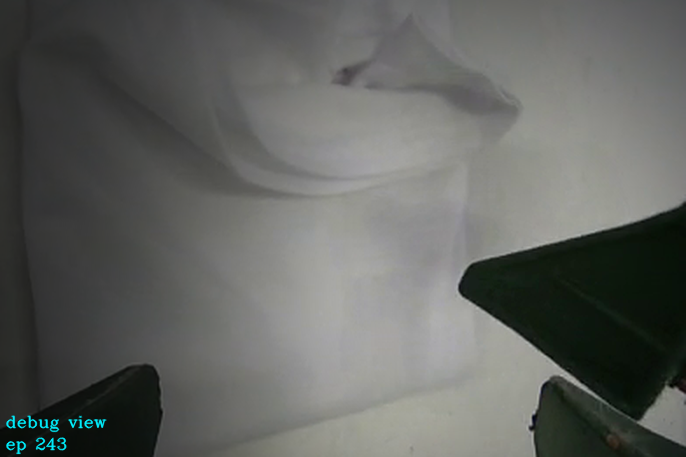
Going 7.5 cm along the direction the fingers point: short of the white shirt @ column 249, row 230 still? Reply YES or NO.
YES
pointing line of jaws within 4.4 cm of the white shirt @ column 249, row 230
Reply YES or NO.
NO
